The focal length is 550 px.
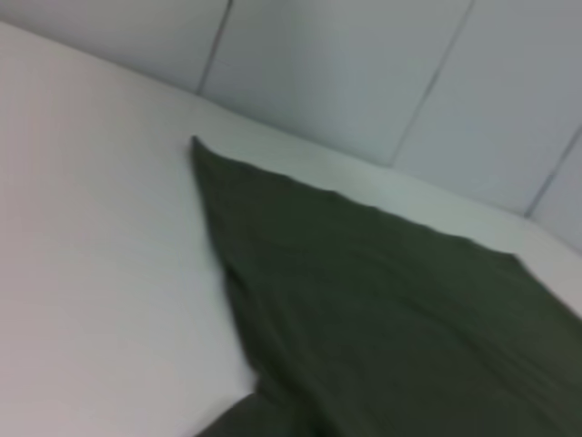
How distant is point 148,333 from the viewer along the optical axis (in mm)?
321

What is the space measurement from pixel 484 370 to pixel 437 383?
0.246ft

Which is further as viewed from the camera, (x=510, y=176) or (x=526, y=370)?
(x=510, y=176)

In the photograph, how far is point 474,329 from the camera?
52.5cm

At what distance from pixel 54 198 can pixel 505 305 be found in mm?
484

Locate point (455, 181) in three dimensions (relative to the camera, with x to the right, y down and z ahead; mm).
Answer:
(356, -85, 1160)

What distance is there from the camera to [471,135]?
1.119 m

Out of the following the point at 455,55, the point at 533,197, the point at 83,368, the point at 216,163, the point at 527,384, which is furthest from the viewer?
the point at 533,197

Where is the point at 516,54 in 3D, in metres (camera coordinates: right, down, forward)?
(0.440, -0.319, 1.063)

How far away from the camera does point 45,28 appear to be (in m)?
0.847

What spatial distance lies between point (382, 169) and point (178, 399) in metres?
0.830

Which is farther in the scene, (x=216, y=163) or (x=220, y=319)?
(x=216, y=163)

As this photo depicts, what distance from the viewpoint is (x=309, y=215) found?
62.4cm

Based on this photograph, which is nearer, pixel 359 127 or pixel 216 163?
pixel 216 163

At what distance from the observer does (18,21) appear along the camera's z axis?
2.743ft

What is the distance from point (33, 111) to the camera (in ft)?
1.812

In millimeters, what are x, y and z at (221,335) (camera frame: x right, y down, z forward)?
(-39, 71, 349)

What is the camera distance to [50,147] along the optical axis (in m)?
0.494

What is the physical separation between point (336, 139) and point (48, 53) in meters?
0.512

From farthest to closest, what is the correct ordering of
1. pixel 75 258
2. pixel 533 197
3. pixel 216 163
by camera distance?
pixel 533 197
pixel 216 163
pixel 75 258

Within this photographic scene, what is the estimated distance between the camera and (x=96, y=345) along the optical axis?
294mm

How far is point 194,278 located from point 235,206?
0.164 m

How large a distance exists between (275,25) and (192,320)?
2.282 ft
